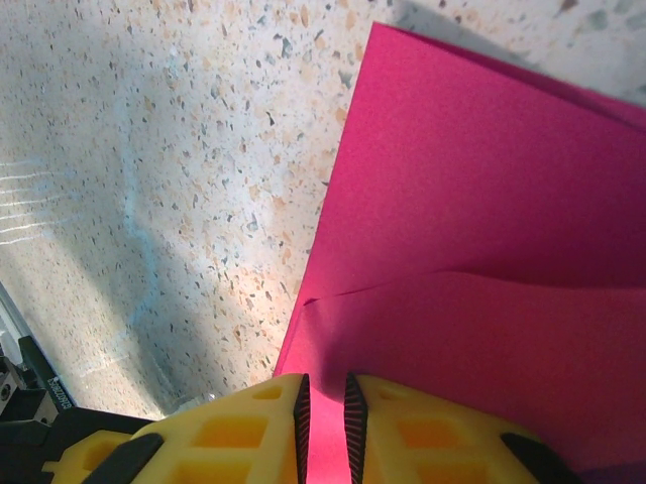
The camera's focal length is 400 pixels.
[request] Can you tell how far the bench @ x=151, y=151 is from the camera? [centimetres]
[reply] 13.0
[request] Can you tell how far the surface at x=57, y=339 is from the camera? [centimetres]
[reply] 31.2
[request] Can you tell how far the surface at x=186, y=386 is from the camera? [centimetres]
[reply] 16.1
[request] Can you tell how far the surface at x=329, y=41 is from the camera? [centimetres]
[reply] 7.4
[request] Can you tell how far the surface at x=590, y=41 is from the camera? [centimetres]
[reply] 4.8
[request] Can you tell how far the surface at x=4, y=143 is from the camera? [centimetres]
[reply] 26.7
